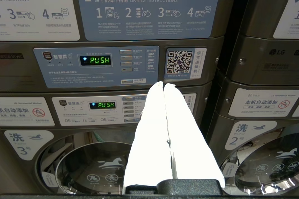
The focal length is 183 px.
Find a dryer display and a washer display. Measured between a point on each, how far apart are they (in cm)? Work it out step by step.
Dryer display: pixel (95, 60), depth: about 42.6 cm
Washer display: pixel (102, 105), depth: about 50.6 cm
Gap across the image: about 10.7 cm
Depth gap = 50.6 - 42.6 = 8.0 cm
Distance = sqrt(gap across the image^2 + depth gap^2) = sqrt(10.7^2 + 8.0^2) = 13.4 cm
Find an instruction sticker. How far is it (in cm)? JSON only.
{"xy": [148, 19], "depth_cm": 38.2}
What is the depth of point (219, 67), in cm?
56.1
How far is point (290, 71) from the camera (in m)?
0.489
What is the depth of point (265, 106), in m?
0.565
